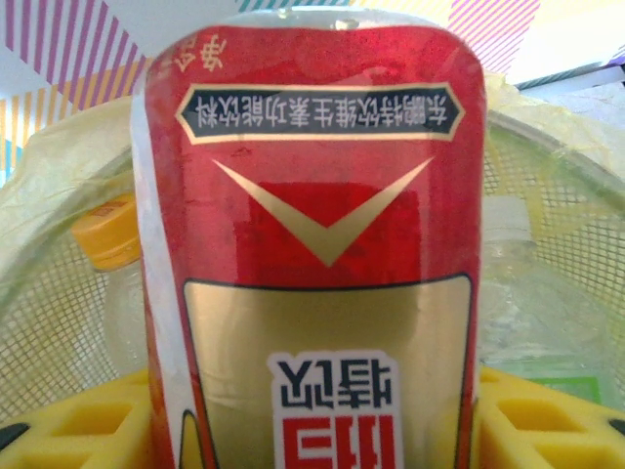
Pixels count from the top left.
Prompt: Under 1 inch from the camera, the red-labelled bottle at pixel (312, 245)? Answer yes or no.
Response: no

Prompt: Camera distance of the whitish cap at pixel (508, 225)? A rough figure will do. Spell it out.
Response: six inches

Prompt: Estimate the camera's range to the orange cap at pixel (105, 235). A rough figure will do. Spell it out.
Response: five inches

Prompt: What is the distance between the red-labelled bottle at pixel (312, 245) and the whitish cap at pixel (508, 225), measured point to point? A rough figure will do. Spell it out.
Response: five inches

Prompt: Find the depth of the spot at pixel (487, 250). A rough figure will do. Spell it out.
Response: six inches

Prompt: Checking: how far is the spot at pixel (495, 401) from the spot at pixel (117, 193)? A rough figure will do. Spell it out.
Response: six inches

